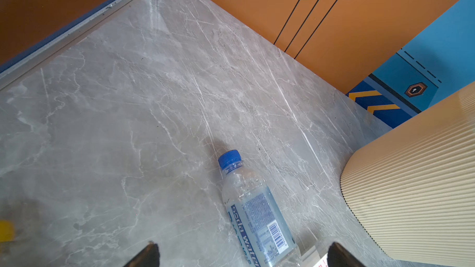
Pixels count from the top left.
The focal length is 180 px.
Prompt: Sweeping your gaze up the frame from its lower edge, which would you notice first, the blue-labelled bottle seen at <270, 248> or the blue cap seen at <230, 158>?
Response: the blue-labelled bottle

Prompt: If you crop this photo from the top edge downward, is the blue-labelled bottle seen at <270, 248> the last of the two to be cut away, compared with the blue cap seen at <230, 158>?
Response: yes

